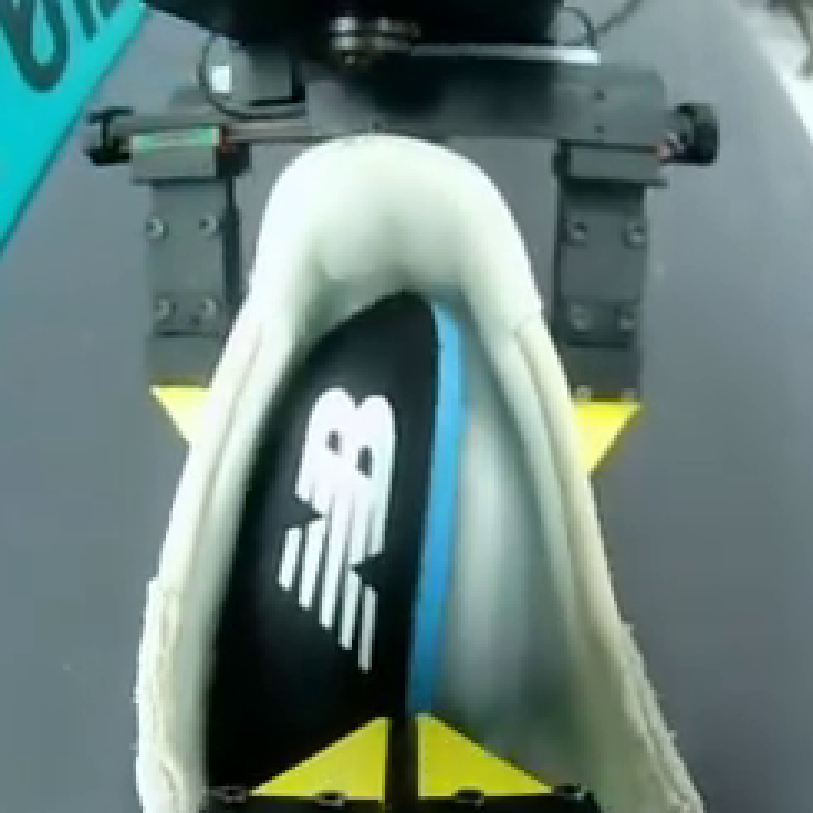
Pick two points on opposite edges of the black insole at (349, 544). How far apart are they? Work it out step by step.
Physical span: about 3.4 cm
Endpoints: (241, 532), (419, 552)
Apparent span = sqrt((419 - 241)^2 + (552 - 532)^2) = 179 px
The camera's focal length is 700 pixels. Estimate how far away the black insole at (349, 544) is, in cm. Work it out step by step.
Distance = focal length * physical span / apparent span = 700 * 3.4 / 179 = 13.3 cm
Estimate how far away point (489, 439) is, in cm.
14.2
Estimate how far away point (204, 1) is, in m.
0.088
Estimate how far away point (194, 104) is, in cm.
14.7
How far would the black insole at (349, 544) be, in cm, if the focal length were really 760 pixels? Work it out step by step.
Distance = focal length * physical span / apparent span = 760 * 3.4 / 179 = 14.4 cm
